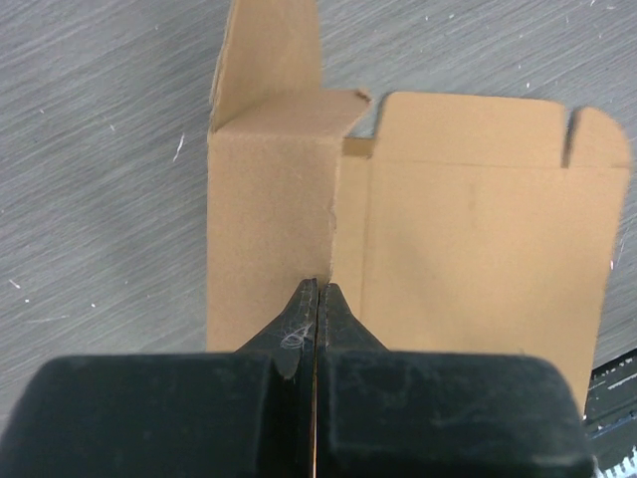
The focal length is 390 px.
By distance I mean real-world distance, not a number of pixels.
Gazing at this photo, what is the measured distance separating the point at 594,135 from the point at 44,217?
493 mm

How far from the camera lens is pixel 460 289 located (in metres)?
0.37

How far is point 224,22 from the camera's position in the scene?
1.035 ft

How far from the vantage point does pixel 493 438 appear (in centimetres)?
3.1

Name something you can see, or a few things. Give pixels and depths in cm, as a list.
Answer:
- panels [479,229]: 35.9 cm

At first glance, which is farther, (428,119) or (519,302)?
(519,302)

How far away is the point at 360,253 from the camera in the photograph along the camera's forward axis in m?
0.35

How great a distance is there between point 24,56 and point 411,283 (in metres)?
0.37

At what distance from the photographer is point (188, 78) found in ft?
1.05

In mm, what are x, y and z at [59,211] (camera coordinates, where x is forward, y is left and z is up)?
(329, 221, 25)

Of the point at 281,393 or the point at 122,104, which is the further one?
the point at 122,104

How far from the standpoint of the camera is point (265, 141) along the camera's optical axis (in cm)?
13.9

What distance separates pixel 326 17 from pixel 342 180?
13.5cm

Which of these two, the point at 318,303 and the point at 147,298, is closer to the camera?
the point at 318,303

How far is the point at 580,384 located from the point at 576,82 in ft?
0.98

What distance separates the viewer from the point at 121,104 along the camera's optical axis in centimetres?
31.9

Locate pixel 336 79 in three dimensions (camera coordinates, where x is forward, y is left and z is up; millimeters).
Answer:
(329, -15, 136)

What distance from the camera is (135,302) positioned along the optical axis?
0.35m
